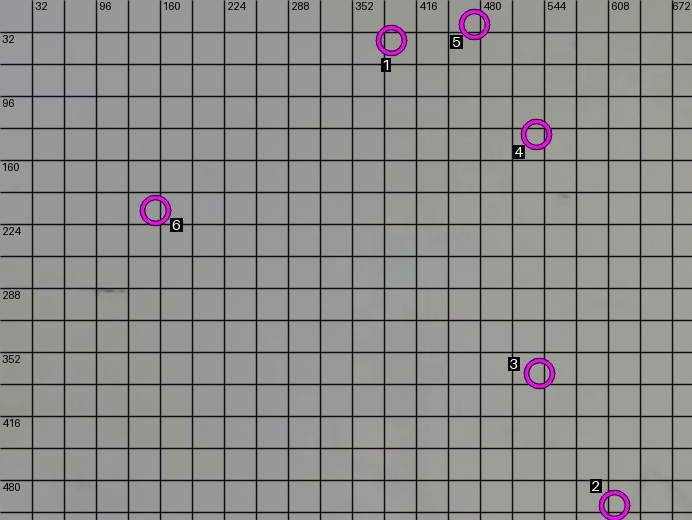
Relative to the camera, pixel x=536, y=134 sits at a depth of 0.44 m.
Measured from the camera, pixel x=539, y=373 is 0.35 m away.
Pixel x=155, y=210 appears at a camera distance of 0.39 m.
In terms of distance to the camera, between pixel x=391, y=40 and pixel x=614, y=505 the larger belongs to pixel x=391, y=40.
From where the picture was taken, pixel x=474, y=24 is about 0.50 m away.
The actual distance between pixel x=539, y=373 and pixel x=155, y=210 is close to 0.12 m.
